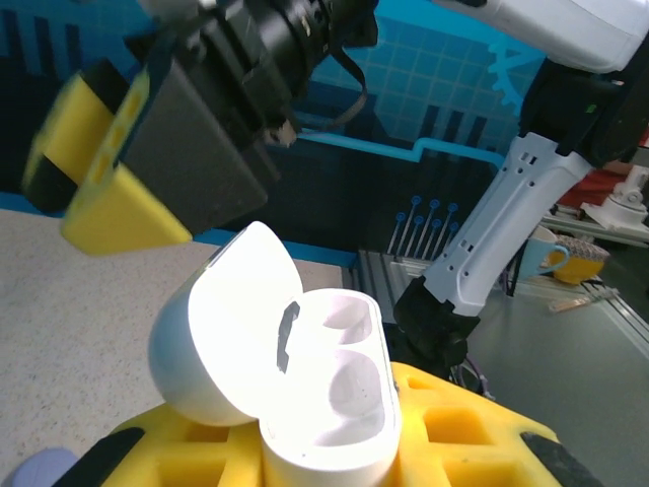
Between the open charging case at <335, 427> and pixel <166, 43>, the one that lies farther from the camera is pixel <166, 43>.
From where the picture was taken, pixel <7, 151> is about 68.1 centimetres away.
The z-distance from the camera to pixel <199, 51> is 13.0 centimetres.
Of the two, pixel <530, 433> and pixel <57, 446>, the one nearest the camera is pixel <530, 433>.
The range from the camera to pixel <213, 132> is 13.5 centimetres.
